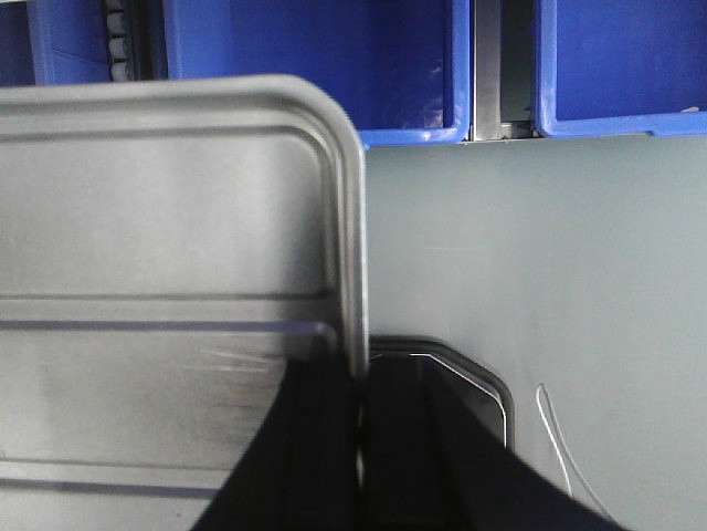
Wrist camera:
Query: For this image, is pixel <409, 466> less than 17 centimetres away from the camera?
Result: yes
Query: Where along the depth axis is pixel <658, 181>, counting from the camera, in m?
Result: 0.915 metres
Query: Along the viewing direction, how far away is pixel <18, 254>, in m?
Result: 0.135 metres
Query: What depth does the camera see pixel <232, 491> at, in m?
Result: 0.076 metres
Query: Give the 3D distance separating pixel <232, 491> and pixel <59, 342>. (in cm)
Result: 8.3 centimetres
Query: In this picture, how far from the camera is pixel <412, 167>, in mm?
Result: 973 millimetres
